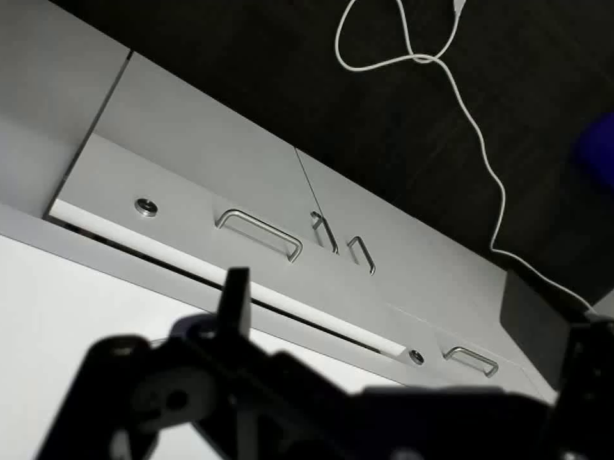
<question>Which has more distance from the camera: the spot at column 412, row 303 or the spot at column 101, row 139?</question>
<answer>The spot at column 412, row 303.</answer>
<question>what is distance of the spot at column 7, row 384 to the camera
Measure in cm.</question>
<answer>42.8 cm.</answer>
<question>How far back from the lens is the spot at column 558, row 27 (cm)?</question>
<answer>125.6 cm.</answer>
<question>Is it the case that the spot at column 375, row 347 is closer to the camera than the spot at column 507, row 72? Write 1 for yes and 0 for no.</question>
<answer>1</answer>
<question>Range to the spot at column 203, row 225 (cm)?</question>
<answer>51.5 cm.</answer>
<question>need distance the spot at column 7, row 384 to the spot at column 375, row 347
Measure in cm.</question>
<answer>39.3 cm.</answer>
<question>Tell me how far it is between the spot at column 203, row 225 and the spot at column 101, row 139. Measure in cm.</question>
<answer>15.8 cm.</answer>
